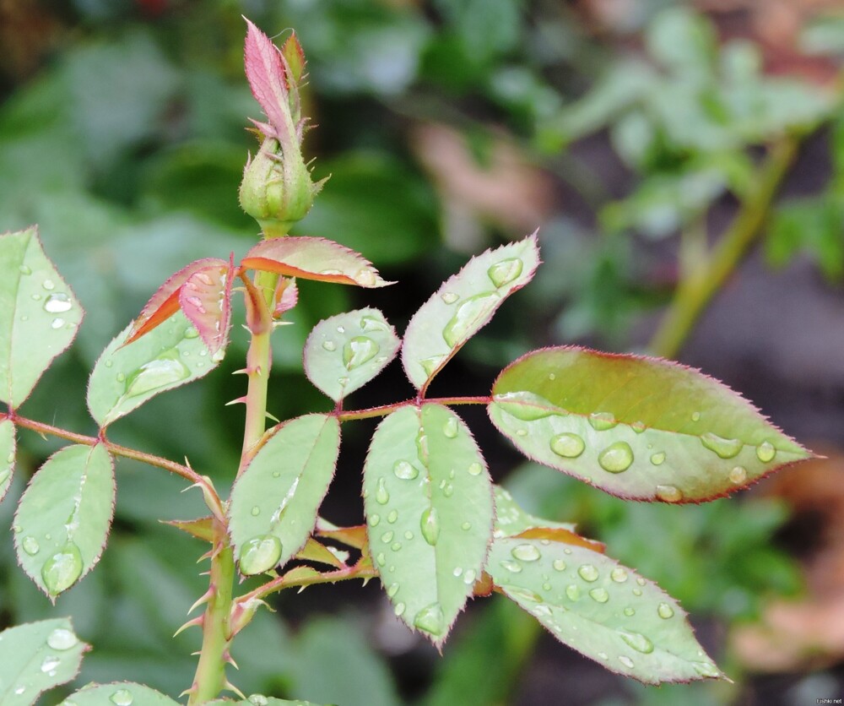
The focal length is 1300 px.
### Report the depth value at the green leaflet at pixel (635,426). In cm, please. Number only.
19.0

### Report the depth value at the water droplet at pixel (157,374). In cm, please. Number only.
21.1

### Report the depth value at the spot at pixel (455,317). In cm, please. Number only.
20.4

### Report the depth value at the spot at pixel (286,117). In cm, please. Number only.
18.7

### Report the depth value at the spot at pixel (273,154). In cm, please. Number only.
18.8

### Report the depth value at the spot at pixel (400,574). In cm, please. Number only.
17.7

